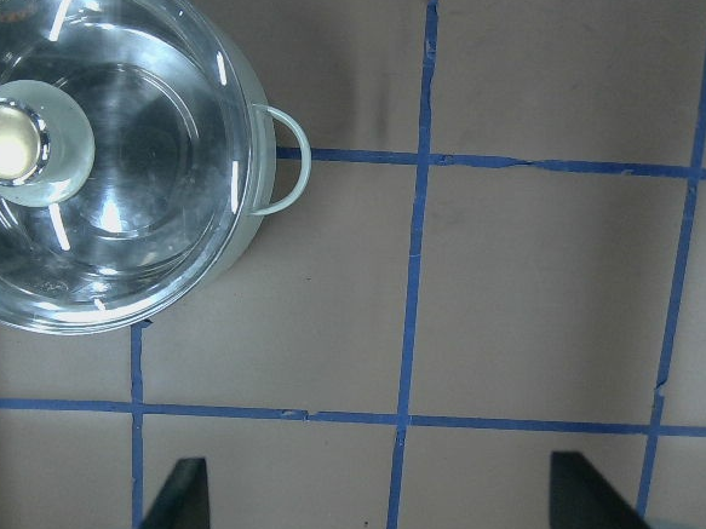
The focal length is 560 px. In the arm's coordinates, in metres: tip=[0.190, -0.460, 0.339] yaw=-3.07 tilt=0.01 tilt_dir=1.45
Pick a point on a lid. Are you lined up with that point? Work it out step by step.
Lid: at (84, 52)
Spot straight below the gripper: (349, 288)
Error right in the picture ~ -0.175 m
Error up in the picture ~ 0.178 m
Picture right, in the arm's axes = (cos(yaw), sin(yaw)) = (cos(-3.07), sin(-3.07)) = (-0.997, -0.072)
Picture up, in the arm's axes = (-sin(yaw), cos(yaw)) = (0.072, -0.997)
Move = error right * picture right + error up * picture up = -0.175 * (-0.997, -0.072) + 0.178 * (0.072, -0.997) = (0.187, -0.165) m
Goal = tip + move = (0.190, -0.460) + (0.187, -0.165) = (0.377, -0.625) m
Distance to move = sqrt(0.187**2 + (-0.165)**2) = 0.249 m
Lined up (within 0.02 m)? 0.249 >= 0.02, so no
